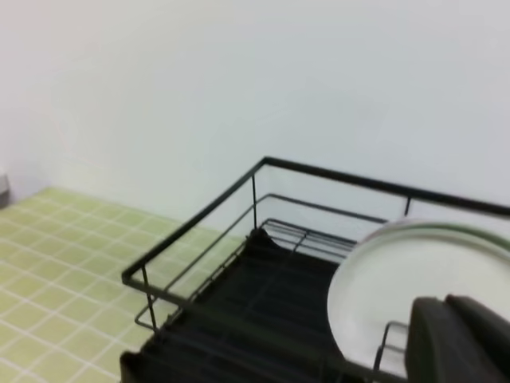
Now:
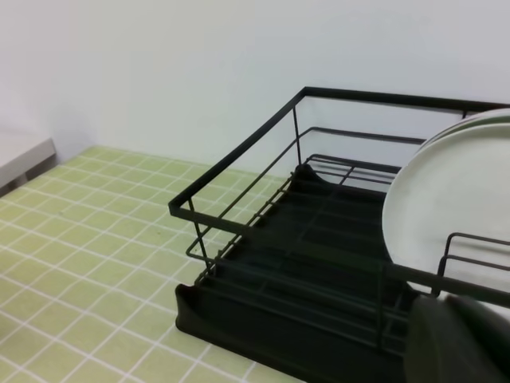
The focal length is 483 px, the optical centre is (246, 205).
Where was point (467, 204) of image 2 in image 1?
[405, 294]
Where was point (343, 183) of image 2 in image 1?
[296, 249]
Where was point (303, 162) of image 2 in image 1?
[258, 226]
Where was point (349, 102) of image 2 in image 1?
[305, 175]
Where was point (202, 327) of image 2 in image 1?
out of view
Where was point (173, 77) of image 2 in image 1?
[138, 132]
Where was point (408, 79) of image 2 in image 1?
[360, 162]
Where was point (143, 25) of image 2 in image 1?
[113, 81]
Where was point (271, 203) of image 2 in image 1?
[223, 266]
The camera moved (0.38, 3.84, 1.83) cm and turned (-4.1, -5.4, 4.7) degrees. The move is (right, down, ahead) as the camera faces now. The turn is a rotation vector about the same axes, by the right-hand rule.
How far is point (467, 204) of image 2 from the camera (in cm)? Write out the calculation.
Match in image 1: (405, 294)
Lens distortion: small
With the camera's turn undone = (405, 294) rotated by (4.1, 5.4, -4.7) degrees = (461, 246)
Shift in y = 246 - 204 = 42 px
Pixels from centre = 246 - 205 = 41 px
Depth = (focal length * move down - pixels from centre * move ahead) / shift = (483 * 3.84 - 41 * 1.83) / 42 = (1854.72 - 75.03) / 42 = 1779.69 / 42 = 42.4 cm
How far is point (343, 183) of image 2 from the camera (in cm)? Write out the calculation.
Match in image 1: (296, 249)
Lens distortion: small
With the camera's turn undone = (296, 249) rotated by (4.1, 5.4, -4.7) degrees = (344, 209)
Shift in y = 209 - 183 = 26 px
Pixels from centre = 209 - 205 = 4 px
Depth = (focal length * move down - pixels from centre * move ahead) / shift = (483 * 3.84 - 4 * 1.83) / 26 = (1854.72 - 7.32) / 26 = 1847.4 / 26 = 71.1 cm
